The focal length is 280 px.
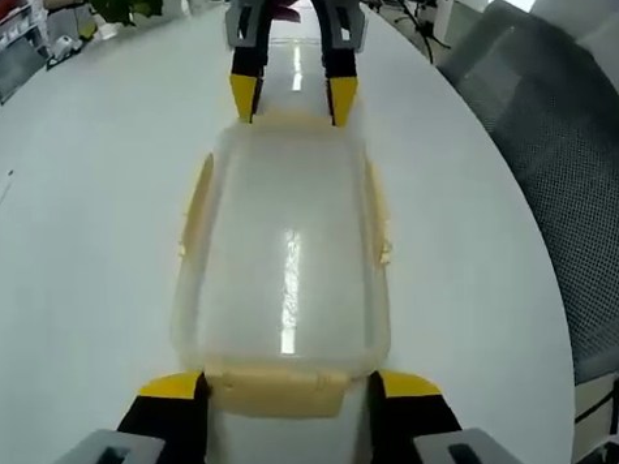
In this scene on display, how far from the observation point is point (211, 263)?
149 millimetres

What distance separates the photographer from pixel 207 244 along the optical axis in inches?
6.07

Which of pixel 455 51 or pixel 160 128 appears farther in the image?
pixel 455 51

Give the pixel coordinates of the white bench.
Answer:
(46,254)

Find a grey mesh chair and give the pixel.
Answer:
(581, 190)

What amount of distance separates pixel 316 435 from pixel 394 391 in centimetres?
5.1

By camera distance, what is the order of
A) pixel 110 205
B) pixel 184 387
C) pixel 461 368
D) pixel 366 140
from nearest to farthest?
pixel 184 387 < pixel 461 368 < pixel 110 205 < pixel 366 140

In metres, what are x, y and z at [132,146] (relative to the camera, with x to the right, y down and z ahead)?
(-0.160, -0.080, 0.205)

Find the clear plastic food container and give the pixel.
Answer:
[282, 254]

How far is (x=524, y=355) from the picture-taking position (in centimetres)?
12.5

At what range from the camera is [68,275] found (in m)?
0.14

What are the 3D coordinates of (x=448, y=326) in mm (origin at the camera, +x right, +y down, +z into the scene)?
(80, 53, 137)

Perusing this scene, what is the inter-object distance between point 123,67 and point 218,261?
43.9 cm

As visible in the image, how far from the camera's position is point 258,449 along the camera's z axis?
0.327ft

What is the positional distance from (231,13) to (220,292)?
0.19m

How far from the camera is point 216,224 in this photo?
0.16 metres

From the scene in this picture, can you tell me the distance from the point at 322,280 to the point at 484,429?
5.27 inches

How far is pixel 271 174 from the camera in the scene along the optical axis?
0.19 meters

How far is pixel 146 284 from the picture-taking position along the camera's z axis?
0.461 feet

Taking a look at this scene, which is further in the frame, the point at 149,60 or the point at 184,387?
the point at 149,60
